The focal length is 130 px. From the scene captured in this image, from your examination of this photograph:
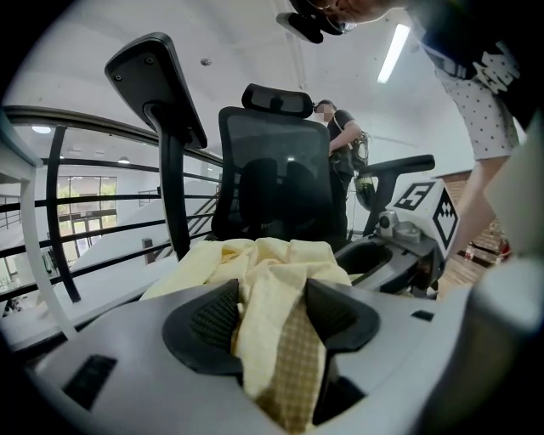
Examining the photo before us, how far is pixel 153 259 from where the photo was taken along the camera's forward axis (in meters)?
1.615

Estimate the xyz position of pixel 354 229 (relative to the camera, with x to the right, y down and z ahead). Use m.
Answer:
(1.845, 0.296, 2.541)

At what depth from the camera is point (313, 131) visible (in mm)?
532

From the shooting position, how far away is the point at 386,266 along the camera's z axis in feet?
0.360

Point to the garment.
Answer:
[272,263]

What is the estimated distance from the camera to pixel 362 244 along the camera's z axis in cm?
17.3

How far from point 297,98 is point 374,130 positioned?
2.854m

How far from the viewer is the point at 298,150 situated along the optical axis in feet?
1.652

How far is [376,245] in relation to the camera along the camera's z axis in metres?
0.157

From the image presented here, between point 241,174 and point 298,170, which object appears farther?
point 298,170

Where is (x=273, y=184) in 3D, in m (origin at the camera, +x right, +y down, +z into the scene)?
(0.010, -0.119, 0.471)

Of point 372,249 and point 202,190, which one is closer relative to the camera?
point 372,249

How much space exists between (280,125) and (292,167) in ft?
0.727

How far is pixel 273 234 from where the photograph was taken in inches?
18.94

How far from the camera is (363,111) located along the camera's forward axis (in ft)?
6.488

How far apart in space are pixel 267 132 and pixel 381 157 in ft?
9.830

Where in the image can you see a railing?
(53,204)

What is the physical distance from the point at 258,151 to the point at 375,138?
10.252 ft

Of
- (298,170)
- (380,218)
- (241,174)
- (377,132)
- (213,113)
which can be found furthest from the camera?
(213,113)
